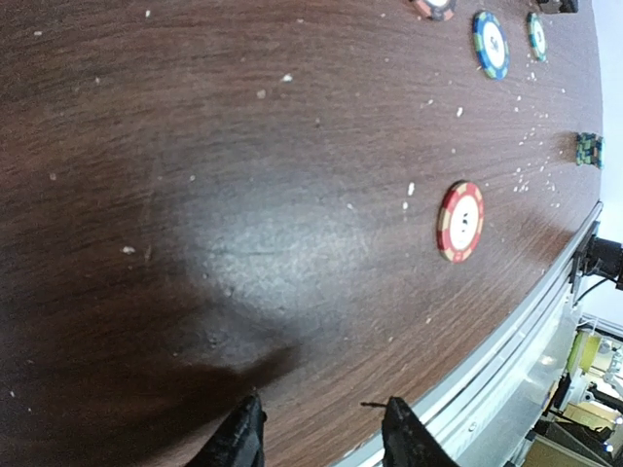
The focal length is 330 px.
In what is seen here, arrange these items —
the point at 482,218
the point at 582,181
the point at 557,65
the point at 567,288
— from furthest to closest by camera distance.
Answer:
the point at 567,288 > the point at 582,181 > the point at 557,65 > the point at 482,218

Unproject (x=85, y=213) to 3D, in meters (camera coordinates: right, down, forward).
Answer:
(-0.055, -0.007, 0.063)

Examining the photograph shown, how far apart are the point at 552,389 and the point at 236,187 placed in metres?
0.91

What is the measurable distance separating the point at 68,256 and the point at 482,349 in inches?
9.65

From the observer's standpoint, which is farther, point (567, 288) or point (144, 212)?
point (567, 288)

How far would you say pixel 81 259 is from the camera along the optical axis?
64mm

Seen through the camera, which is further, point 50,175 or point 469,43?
point 469,43

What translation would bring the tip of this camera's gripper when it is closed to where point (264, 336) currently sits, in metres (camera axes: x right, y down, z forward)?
(-0.019, -0.024, 0.007)

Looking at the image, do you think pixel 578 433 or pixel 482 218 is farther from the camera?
pixel 578 433

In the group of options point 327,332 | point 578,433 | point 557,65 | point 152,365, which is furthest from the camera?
point 578,433

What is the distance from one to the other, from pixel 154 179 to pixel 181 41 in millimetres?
35

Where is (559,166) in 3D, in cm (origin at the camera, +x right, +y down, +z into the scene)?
(23.1, -7.4, 25.3)

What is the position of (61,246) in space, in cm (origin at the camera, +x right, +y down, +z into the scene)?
(-6.0, 0.1, 6.0)

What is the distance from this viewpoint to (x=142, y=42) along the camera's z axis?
0.197 ft

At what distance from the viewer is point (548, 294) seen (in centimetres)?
31.5

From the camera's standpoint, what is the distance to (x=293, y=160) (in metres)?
0.09

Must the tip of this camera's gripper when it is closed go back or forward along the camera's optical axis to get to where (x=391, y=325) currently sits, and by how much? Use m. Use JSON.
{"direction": "forward", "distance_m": 0.044}

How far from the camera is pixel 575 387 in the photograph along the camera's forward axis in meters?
0.89

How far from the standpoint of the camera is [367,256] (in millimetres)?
119

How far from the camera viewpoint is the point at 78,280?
64 millimetres

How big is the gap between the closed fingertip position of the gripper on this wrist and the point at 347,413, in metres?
0.05

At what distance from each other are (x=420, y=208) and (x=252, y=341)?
0.275 ft

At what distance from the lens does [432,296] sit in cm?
15.2

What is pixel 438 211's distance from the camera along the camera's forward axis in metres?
0.14

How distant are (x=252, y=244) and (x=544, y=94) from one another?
261mm

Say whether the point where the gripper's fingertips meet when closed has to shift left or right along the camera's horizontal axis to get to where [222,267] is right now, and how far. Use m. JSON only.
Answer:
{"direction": "left", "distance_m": 0.028}

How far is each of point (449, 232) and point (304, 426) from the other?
10.7cm
